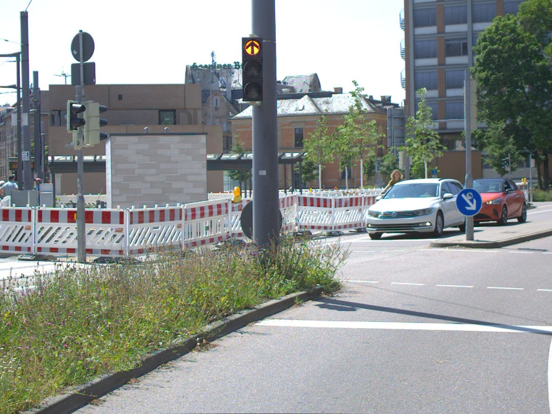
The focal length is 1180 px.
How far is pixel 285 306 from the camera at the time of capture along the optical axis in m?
13.1

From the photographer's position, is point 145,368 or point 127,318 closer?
point 145,368

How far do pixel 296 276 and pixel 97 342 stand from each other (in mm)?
6132

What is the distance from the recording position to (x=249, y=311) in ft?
40.6

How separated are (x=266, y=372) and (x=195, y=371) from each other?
1.88 ft

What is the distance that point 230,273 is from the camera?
1201 cm

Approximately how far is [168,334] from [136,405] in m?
1.80

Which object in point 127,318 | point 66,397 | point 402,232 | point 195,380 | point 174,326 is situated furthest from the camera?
point 402,232

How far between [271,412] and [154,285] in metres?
3.27

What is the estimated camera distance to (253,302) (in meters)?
12.5

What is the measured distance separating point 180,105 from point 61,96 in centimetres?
710

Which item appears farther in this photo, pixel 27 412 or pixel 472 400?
pixel 472 400

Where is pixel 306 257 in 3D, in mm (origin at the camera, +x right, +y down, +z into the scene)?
(394, 642, 15109)

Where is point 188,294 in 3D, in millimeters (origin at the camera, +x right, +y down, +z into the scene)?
(-837, 826, 11258)

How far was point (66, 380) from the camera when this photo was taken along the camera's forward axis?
7655 mm

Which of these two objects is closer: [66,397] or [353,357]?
[66,397]

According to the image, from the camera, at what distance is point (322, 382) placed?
8.83m

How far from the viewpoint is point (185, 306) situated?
10.8m

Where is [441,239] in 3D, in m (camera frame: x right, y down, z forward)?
(3.93, 0.78, 28.21)

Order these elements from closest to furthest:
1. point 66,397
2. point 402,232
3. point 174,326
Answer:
point 66,397 < point 174,326 < point 402,232

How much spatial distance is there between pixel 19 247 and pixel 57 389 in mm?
17446

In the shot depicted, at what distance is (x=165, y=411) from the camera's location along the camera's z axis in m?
7.82

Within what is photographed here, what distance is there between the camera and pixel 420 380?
9123mm
